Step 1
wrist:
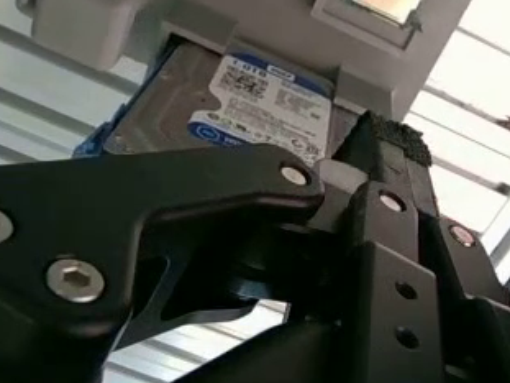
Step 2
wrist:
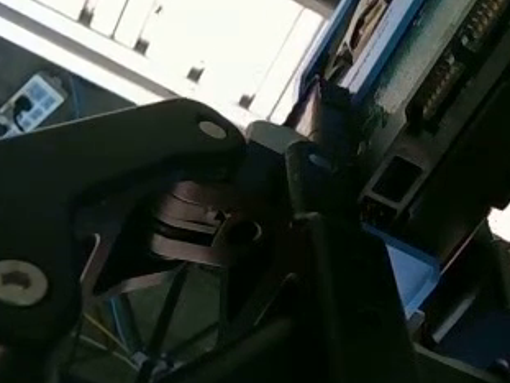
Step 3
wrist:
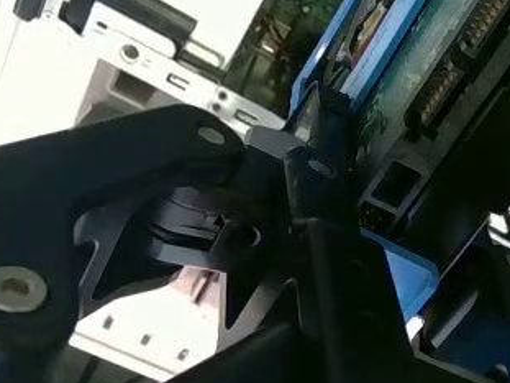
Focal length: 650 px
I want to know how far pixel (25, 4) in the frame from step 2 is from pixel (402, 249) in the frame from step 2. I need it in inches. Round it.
16 inches.
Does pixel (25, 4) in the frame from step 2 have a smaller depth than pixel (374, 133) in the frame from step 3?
No.
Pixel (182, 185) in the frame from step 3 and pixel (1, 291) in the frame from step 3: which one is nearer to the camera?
Pixel (1, 291) in the frame from step 3.
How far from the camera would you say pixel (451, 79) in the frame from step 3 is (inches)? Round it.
5 inches.
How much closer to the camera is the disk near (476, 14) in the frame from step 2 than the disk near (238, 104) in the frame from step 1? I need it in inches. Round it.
8 inches.
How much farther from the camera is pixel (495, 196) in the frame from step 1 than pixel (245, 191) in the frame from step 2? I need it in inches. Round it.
11 inches.
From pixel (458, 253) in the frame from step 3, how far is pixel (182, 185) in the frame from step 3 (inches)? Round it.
2 inches.
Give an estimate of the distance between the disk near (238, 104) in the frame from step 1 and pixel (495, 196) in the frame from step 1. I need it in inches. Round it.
8 inches.
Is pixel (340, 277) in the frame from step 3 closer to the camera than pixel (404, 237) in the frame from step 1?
Yes.
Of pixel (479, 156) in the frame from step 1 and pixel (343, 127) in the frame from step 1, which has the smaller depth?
Pixel (343, 127) in the frame from step 1.
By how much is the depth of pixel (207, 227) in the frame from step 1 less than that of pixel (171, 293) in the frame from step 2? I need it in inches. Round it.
56 inches.
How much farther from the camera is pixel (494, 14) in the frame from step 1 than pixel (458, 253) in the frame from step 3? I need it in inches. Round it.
8 inches.
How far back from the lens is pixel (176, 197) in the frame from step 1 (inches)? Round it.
4 inches.
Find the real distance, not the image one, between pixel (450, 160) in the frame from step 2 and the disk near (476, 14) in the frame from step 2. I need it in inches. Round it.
1 inch.
